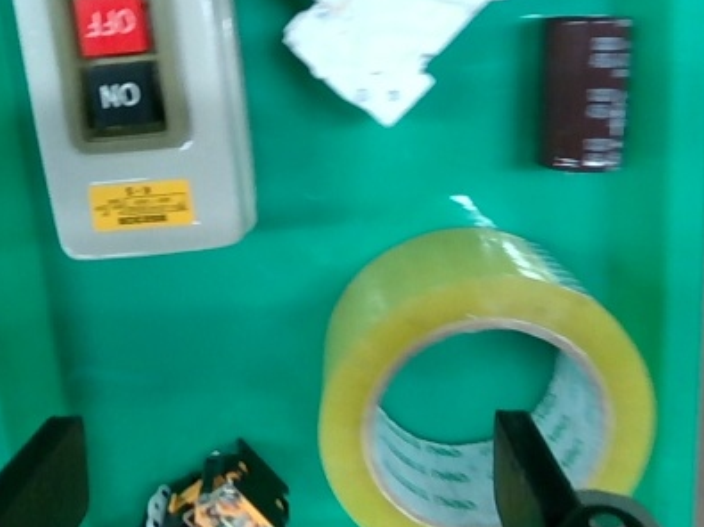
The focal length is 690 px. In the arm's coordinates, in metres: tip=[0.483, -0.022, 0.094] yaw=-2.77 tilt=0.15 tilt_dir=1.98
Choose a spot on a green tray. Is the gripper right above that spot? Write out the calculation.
Green tray: pixel (182, 353)
Spot straight below the gripper: (308, 267)
Gap right in the picture ≈ -0.050 m
Gap up in the picture ≈ -0.034 m
Picture right, in the arm's axes = (cos(yaw), sin(yaw)) = (cos(-2.77), sin(-2.77)) = (-0.932, -0.363)
Picture up, in the arm's axes = (-sin(yaw), cos(yaw)) = (0.363, -0.932)
Move = gap right × picture right + gap up × picture up = -0.050 × (-0.932, -0.363) + (-0.034) × (0.363, -0.932) = (0.034, 0.050) m
New position = tip + move = (0.483, -0.022) + (0.034, 0.050) = (0.517, 0.028) m
Length of the move = √(0.034² + 0.050²) = 0.060 m
Lined up (within 0.02 m)? 0.060 ≥ 0.02, so no
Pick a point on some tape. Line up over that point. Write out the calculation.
Tape: pixel (421, 495)
Spot straight below the gripper: (308, 267)
Gap right in the picture ≈ 0.040 m
Gap up in the picture ≈ -0.074 m
Picture right, in the arm's axes = (cos(yaw), sin(yaw)) = (cos(-2.77), sin(-2.77)) = (-0.932, -0.363)
Picture up, in the arm's axes = (-sin(yaw), cos(yaw)) = (0.363, -0.932)
Move = gap right × picture right + gap up × picture up = 0.040 × (-0.932, -0.363) + (-0.074) × (0.363, -0.932) = (-0.064, 0.054) m
New position = tip + move = (0.483, -0.022) + (-0.064, 0.054) = (0.419, 0.032) m
Length of the move = √((-0.064)² + 0.054²) = 0.084 m
Lined up before the move (within 0.02 m)? 0.084 ≥ 0.02, so no
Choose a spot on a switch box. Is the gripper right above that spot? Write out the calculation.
Switch box: pixel (123, 6)
Spot straight below the gripper: (308, 267)
Gap right in the picture ≈ -0.047 m
Gap up in the picture ≈ 0.099 m
Picture right, in the arm's axes = (cos(yaw), sin(yaw)) = (cos(-2.77), sin(-2.77)) = (-0.932, -0.363)
Picture up, in the arm's axes = (-sin(yaw), cos(yaw)) = (0.363, -0.932)
Move = gap right × picture right + gap up × picture up = -0.047 × (-0.932, -0.363) + 0.099 × (0.363, -0.932) = (0.080, -0.075) m
New position = tip + move = (0.483, -0.022) + (0.080, -0.075) = (0.563, -0.097) m
Length of the move = √(0.080² + (-0.075)²) = 0.110 m
Lined up (within 0.02 m)? 0.110 ≥ 0.02, so no
